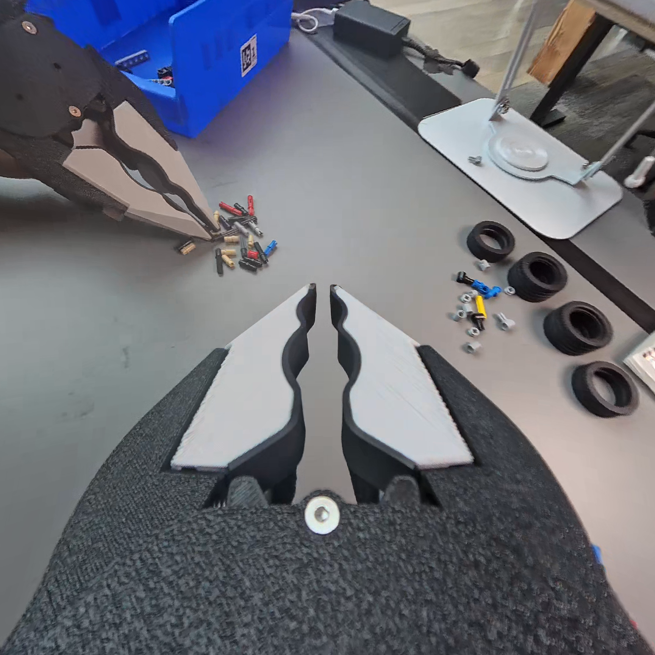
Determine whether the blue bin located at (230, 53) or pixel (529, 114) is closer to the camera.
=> The blue bin located at (230, 53)
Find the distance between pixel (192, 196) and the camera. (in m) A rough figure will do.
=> 0.24 metres
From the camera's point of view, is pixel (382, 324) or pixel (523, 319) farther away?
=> Pixel (523, 319)
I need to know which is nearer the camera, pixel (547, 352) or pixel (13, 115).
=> Pixel (13, 115)
